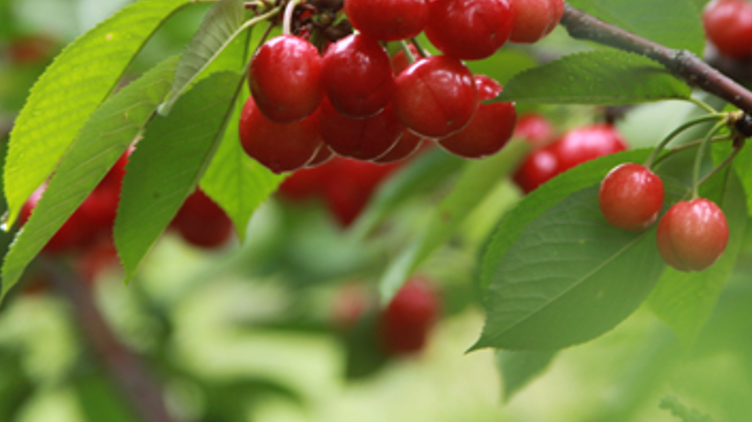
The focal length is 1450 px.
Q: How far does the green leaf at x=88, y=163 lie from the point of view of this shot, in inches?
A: 12.0 in.
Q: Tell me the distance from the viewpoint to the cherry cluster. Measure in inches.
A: 12.6 in.
